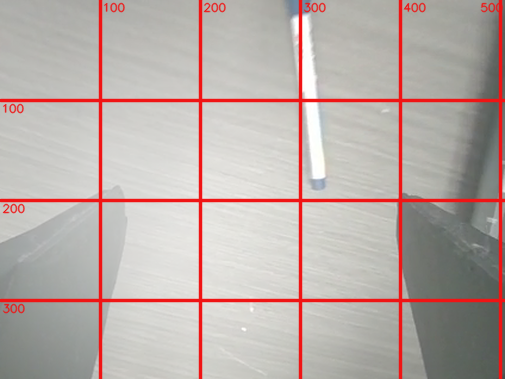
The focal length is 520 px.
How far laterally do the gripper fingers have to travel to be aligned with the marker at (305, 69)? right by 0.9 inches
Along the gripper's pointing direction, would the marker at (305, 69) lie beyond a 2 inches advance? yes
